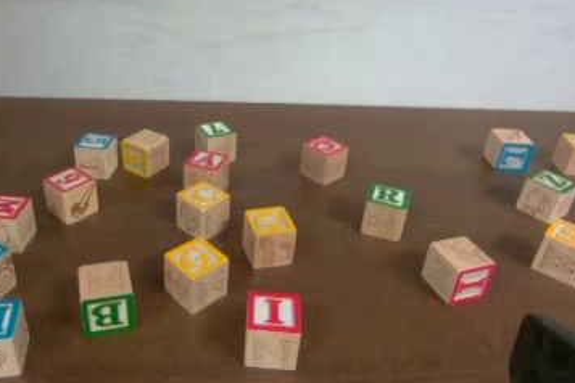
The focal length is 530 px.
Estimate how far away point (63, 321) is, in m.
0.32
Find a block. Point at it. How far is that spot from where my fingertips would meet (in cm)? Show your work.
Where the fingertips would meet: at (216, 356), depth ~ 9.5 cm
Block: at (273, 308), depth ~ 29.4 cm
Forward = object depth - fingertip depth = 29.4 - 9.5 = 19.9 cm
Right of the fingertips ~ 2.9 cm
Down from the fingertips ~ 4.3 cm
Total distance = sqrt(forward**2 + right**2 + down**2) = sqrt(19.9**2 + 2.9**2 + 4.3**2) = 20.6 cm
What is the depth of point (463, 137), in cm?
56.4
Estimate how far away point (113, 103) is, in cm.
61.0
